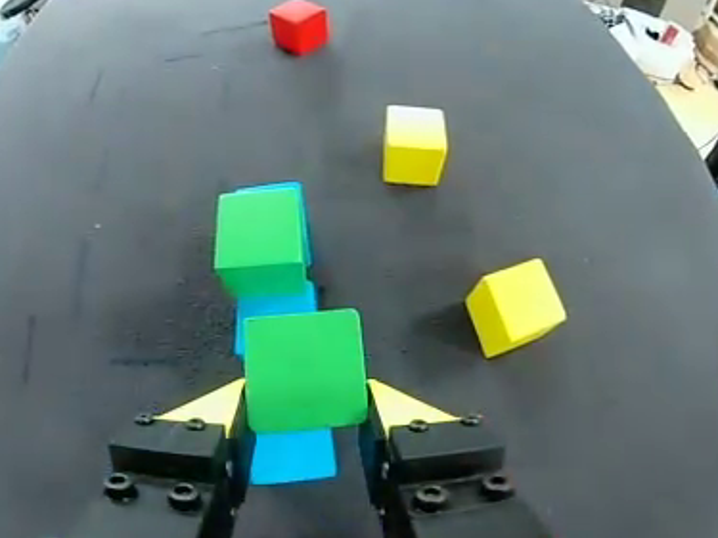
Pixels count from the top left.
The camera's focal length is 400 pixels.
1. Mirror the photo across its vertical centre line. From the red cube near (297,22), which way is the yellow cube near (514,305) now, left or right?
left
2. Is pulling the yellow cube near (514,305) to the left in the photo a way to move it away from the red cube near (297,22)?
no
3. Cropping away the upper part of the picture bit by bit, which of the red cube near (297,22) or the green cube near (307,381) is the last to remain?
the green cube
